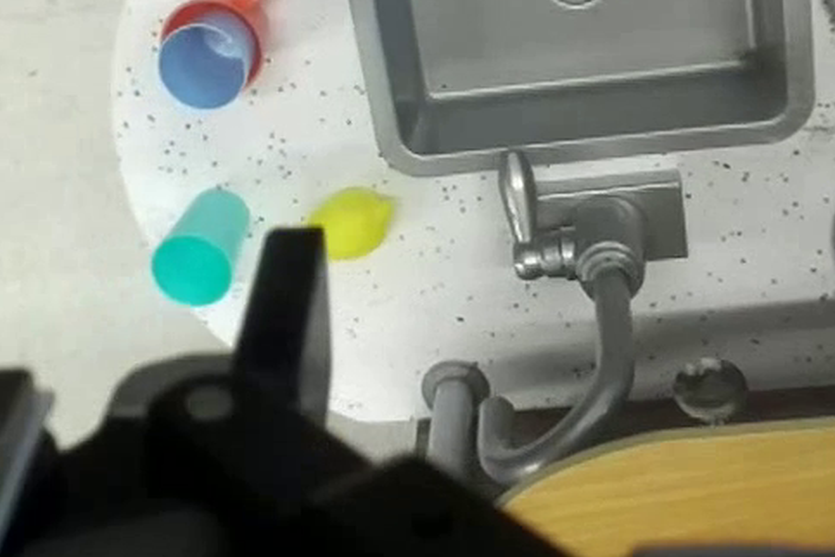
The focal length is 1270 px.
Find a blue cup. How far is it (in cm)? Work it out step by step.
Location: (194, 256)
Edge pixels: (170, 296), (243, 202)
Size in the image = √((243 - 170)² + (296 - 202)²) = 119 px
Actual size ≈ 7.2 cm
Depth = focal length · actual size / size in the image = 1270 · 7.2 / 119 = 76.8 cm
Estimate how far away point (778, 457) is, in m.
0.52
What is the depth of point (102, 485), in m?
0.11
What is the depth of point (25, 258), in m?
1.45
